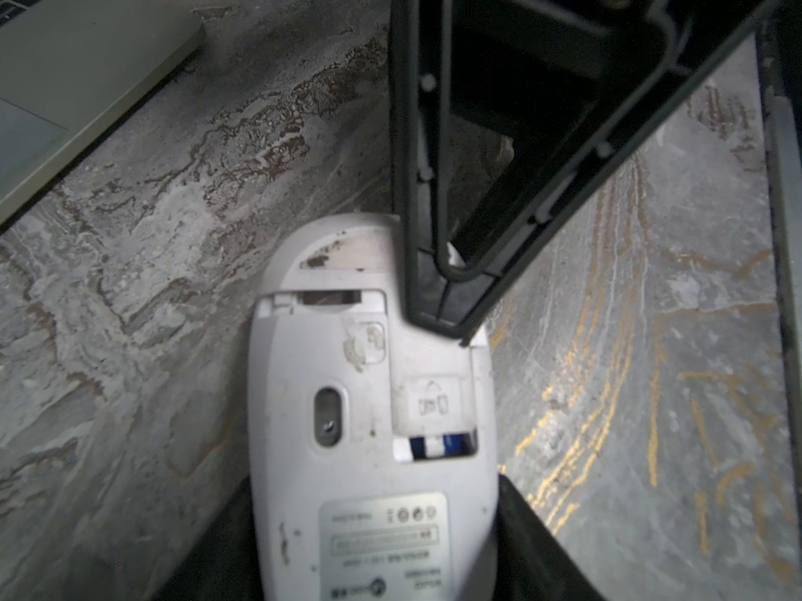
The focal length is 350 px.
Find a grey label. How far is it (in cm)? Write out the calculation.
Pixel: (385, 538)
Edge pixels: (320, 558), (449, 546)
Apparent size = √((449 - 320)² + (558 - 546)²) = 130 px
True size ≈ 2.7 cm
Depth = focal length × true size / apparent size = 350 × 2.7 / 130 = 7.3 cm
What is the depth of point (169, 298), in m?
0.12
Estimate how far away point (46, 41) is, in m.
0.17
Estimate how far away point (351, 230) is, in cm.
8.8
